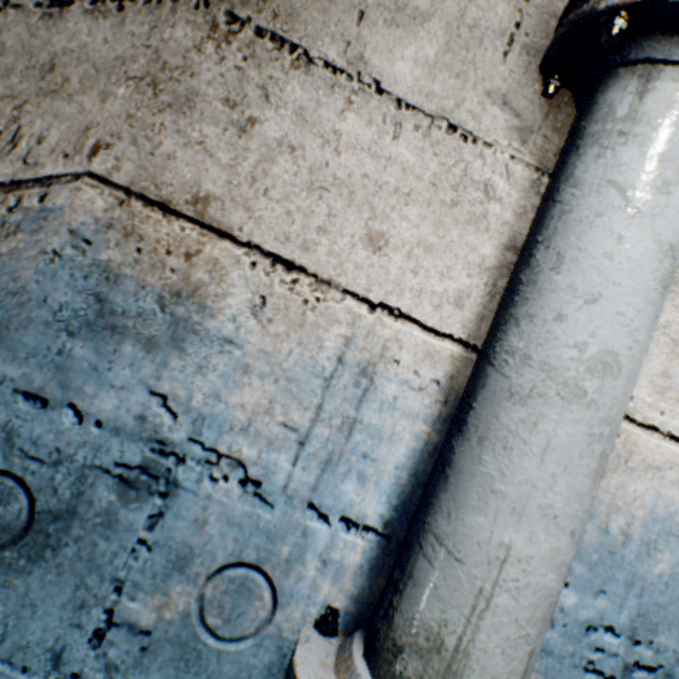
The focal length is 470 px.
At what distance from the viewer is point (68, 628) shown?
0.76m

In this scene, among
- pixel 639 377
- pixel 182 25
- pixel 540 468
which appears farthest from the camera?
pixel 639 377

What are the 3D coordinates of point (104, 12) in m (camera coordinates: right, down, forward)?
(-0.37, -0.52, 0.73)

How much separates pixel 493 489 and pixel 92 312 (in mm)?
627

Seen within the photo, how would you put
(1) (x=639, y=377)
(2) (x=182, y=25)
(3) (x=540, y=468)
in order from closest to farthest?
(3) (x=540, y=468)
(2) (x=182, y=25)
(1) (x=639, y=377)

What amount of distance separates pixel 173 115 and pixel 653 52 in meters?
0.72

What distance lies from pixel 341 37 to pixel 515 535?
793 millimetres

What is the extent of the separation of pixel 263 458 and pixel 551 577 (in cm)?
43

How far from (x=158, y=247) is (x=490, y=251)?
54 cm

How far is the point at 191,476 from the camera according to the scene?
760 millimetres

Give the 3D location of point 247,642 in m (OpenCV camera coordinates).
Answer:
(-0.13, 0.45, 0.77)

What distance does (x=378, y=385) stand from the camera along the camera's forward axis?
2.54 ft

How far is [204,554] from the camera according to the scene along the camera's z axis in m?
0.77

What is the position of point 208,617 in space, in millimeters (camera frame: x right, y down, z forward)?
(-189, 408, 769)

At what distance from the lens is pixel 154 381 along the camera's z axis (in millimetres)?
752

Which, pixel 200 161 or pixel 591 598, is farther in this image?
pixel 591 598

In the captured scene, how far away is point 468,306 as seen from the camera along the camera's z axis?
0.78 meters

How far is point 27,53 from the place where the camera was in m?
0.72

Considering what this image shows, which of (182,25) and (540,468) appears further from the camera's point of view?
(182,25)

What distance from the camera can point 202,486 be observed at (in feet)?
2.50

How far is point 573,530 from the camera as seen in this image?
61cm

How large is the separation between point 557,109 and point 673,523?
0.75 meters

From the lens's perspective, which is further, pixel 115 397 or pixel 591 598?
pixel 591 598
